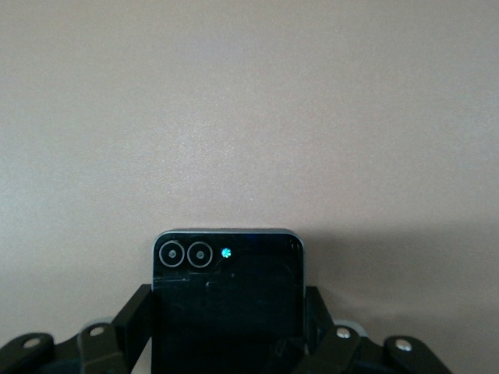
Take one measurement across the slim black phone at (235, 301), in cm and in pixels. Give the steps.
Physical size ≈ 7.0 cm
Edge pixels: (153, 301), (303, 301)
Apparent size = 303 - 153 = 150 px
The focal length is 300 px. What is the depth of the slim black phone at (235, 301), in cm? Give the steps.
Depth = focal length * physical size / apparent size = 300 * 7.0 / 150 = 14.0 cm
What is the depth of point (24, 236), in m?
0.170
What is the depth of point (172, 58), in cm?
16.7
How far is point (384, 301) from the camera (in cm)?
14.5
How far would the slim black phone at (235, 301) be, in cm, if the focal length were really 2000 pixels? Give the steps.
Depth = focal length * physical size / apparent size = 2000 * 7.0 / 150 = 93.3 cm
